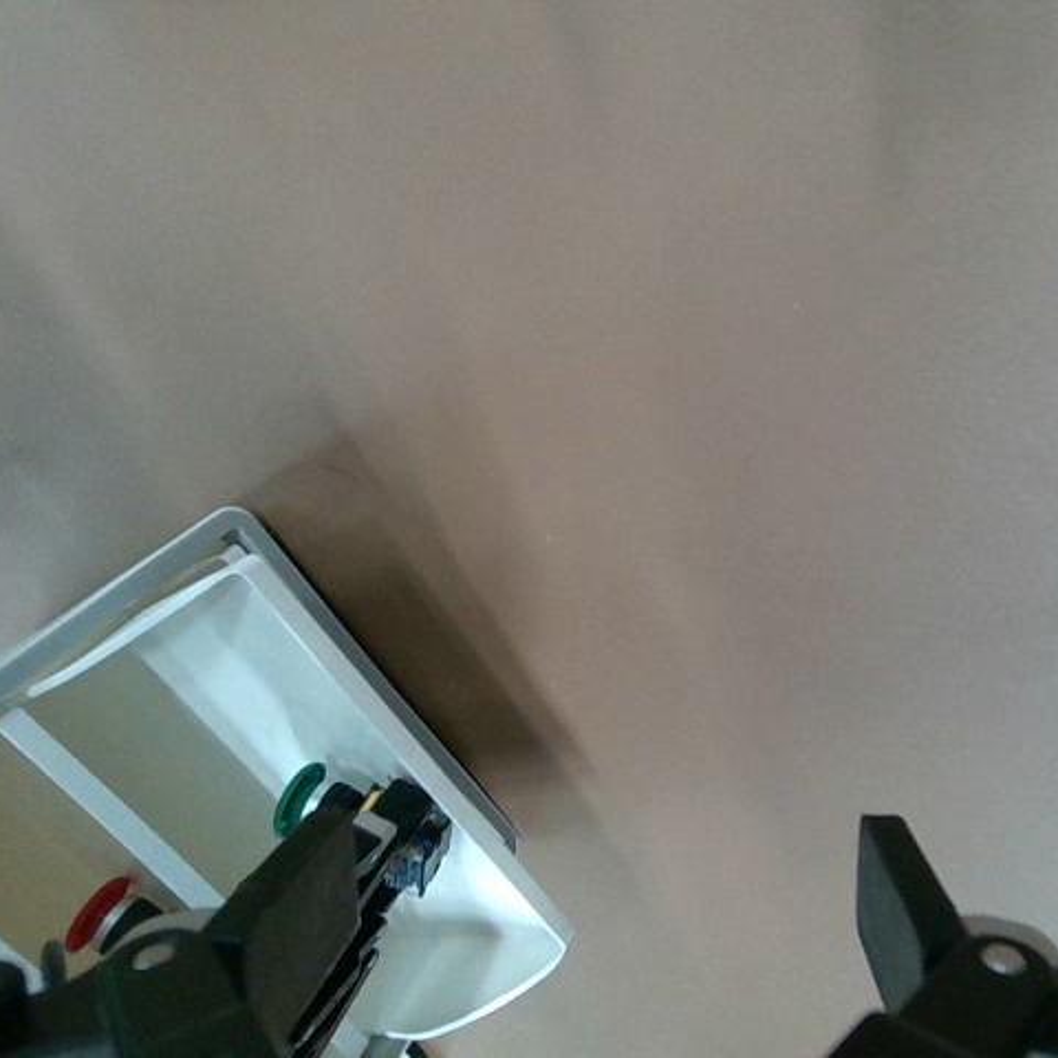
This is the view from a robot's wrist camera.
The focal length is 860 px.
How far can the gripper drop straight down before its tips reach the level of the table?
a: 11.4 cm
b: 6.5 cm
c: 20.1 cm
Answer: c
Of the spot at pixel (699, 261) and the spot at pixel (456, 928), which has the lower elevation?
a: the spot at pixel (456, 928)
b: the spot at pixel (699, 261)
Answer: b
